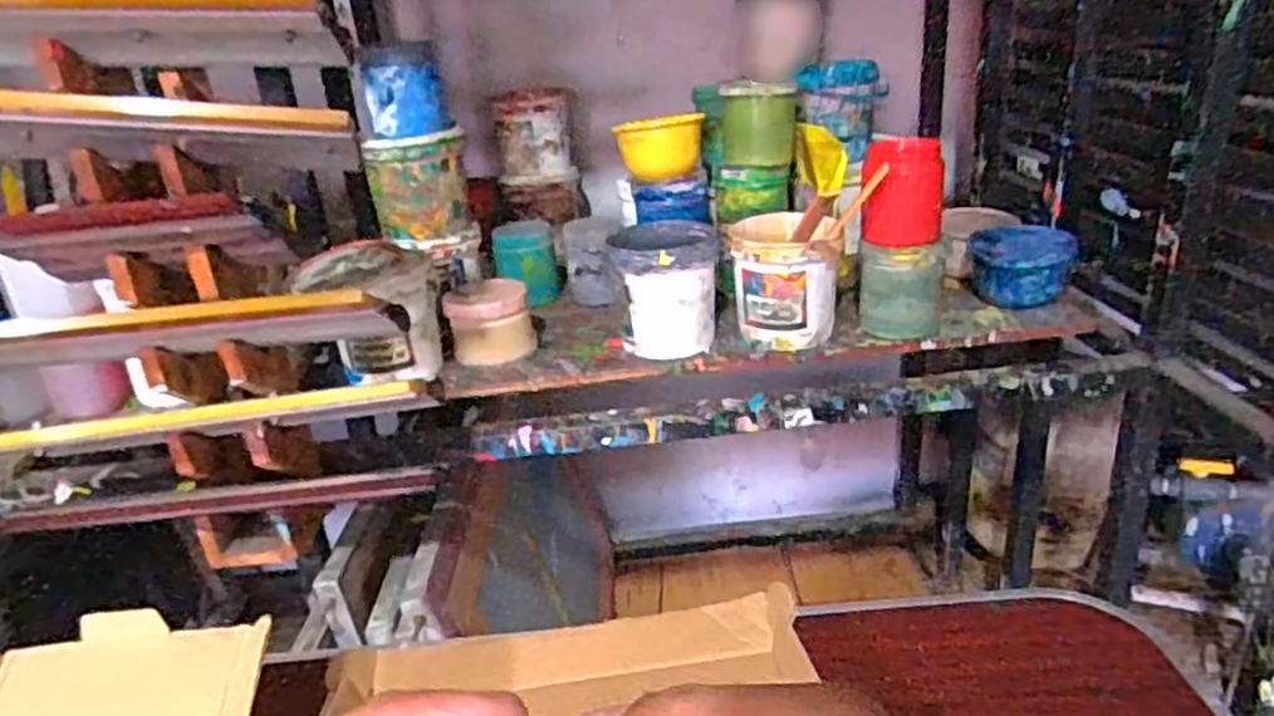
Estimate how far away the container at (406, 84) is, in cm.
94.2
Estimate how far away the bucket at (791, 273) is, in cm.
92.3
